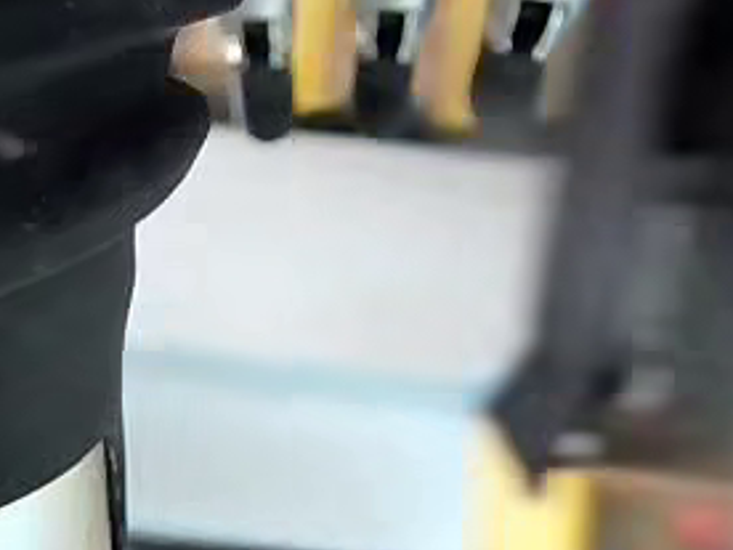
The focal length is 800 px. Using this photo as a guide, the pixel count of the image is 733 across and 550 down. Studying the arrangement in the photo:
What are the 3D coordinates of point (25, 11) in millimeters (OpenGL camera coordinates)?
(-21, 16, -46)

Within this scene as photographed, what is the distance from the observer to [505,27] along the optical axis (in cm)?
14.6

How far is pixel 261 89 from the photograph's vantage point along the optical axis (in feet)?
0.487

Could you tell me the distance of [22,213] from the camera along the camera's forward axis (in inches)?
2.07

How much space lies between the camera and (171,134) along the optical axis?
0.063 metres

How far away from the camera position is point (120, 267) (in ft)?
0.210

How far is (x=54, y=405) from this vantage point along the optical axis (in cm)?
6.2

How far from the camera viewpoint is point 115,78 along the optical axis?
59mm

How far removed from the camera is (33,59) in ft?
0.158

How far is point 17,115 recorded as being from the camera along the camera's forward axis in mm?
53
